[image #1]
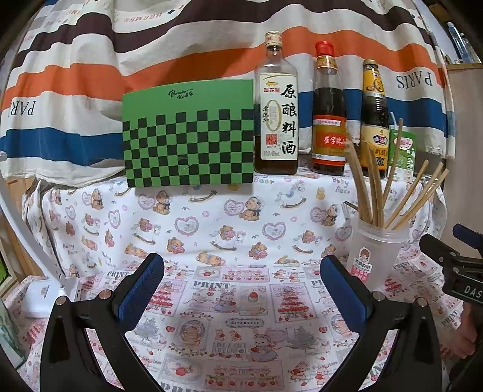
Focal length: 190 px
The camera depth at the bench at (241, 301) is 216 millimeters.
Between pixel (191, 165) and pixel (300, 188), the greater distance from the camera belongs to pixel (300, 188).
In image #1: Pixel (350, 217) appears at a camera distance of 280 millimeters.
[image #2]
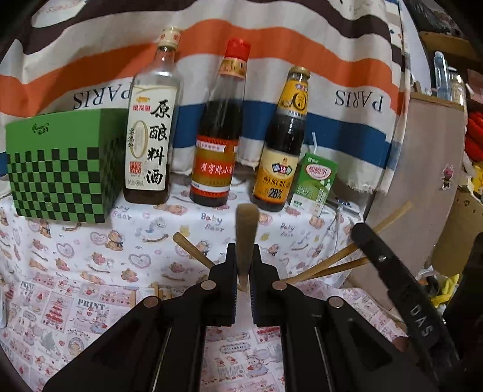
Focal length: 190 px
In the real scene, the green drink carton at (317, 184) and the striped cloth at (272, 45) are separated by 254 millimeters, point to point.
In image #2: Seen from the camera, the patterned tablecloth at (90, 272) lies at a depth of 214 millimeters.
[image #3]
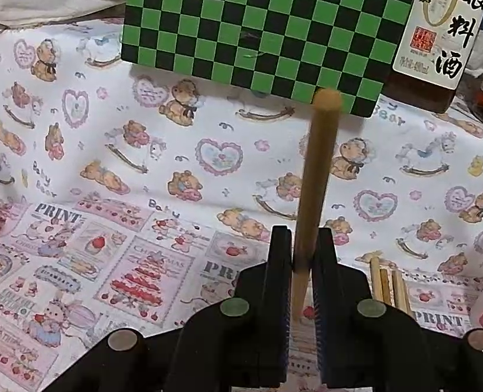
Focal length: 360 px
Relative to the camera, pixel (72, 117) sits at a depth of 277 millimeters.
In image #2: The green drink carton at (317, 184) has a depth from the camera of 316 millimeters.
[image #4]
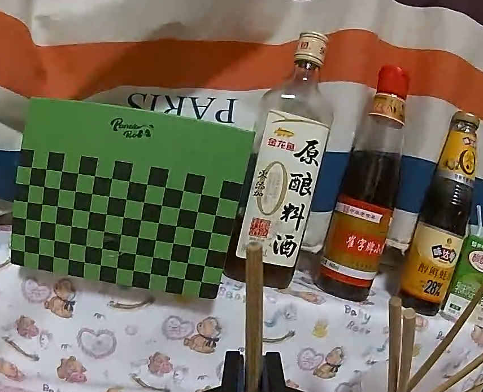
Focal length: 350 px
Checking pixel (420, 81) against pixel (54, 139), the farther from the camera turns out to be pixel (420, 81).
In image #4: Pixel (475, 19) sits 331 millimeters from the camera.
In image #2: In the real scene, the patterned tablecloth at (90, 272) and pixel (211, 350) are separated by 226 millimeters, point to point.
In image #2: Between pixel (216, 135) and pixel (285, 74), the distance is 152 millimeters.
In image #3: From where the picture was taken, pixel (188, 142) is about 273 millimeters away.
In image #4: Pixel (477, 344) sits 339 millimeters from the camera.
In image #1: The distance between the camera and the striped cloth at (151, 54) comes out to 211 millimeters.
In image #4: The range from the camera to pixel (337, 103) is 346 millimeters.
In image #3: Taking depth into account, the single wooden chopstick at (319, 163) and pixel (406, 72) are 201 millimeters apart.
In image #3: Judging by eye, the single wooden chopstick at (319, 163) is 92 millimeters from the camera.
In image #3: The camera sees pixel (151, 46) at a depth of 214 millimeters.
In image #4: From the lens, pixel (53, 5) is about 280 millimeters away.
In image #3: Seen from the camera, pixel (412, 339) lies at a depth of 69 millimeters.
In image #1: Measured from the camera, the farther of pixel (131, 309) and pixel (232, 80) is pixel (232, 80).
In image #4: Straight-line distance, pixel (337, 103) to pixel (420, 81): 122 millimeters.
